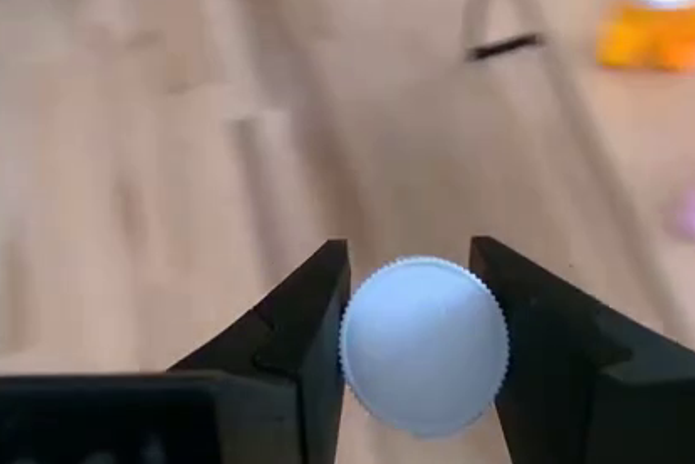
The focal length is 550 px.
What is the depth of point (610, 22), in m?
0.258
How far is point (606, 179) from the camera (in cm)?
26.0
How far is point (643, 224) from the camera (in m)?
0.247
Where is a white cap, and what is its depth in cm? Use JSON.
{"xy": [423, 332], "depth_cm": 7.9}
